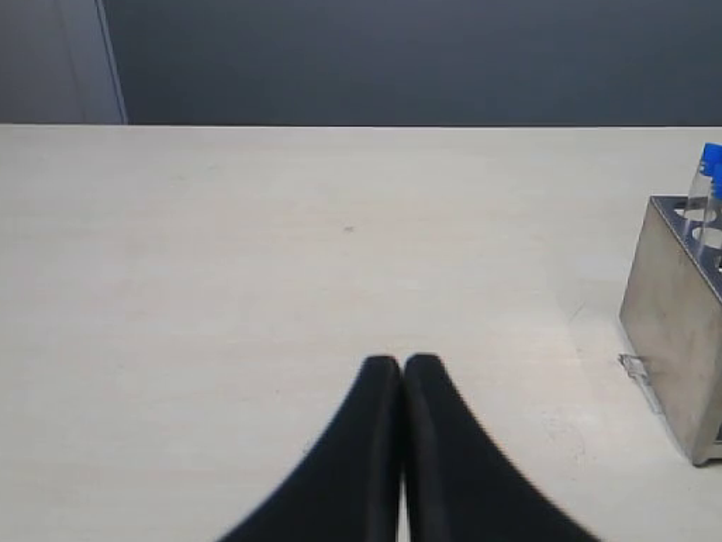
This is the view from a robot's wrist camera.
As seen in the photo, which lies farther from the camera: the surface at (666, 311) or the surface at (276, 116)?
the surface at (276, 116)
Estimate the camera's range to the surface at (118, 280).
0.49 m
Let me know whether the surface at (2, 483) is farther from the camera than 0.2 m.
yes
